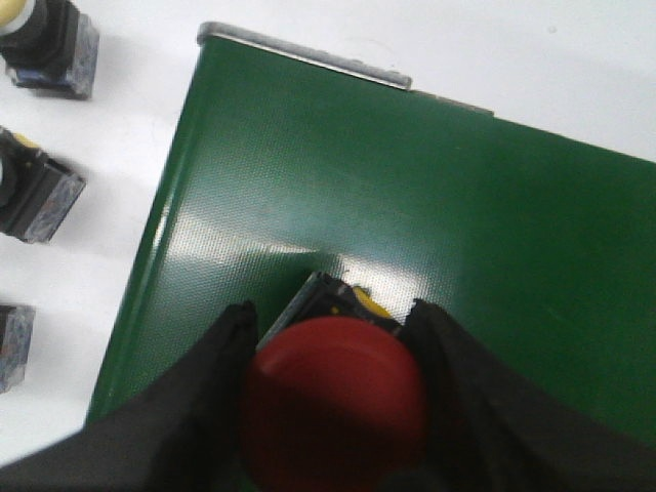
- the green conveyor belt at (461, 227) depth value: 18.1 centimetres
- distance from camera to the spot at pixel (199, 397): 7.9 centimetres
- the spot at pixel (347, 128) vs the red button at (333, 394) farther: The spot at pixel (347, 128)
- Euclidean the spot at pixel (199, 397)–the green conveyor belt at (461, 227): 12.5 centimetres
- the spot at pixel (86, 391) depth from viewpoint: 23.3 centimetres
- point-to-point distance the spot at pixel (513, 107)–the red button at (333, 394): 20.6 centimetres
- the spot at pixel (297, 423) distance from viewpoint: 9.9 centimetres
